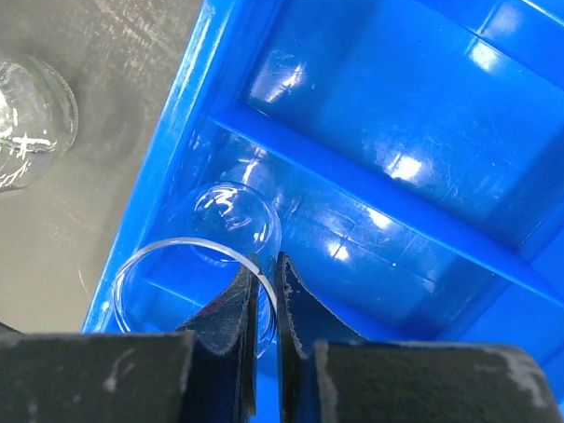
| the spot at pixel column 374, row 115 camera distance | 18.9 centimetres |
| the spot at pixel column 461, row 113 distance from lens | 18.5 centimetres |
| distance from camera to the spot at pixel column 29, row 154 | 17.3 centimetres |
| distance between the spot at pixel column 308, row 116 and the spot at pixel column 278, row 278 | 10.3 centimetres |
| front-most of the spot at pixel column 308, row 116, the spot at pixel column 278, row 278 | The spot at pixel column 278, row 278 |
